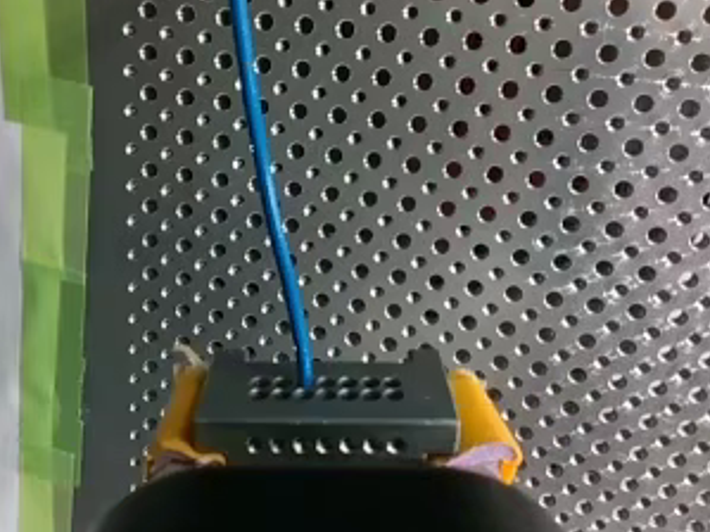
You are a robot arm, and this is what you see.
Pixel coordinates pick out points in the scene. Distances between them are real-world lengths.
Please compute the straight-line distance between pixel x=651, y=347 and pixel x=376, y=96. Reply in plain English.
They're about 7.5 inches apart.

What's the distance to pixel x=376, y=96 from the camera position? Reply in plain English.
14.0 inches.

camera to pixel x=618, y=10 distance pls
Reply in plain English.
It's about 13.0 inches away.

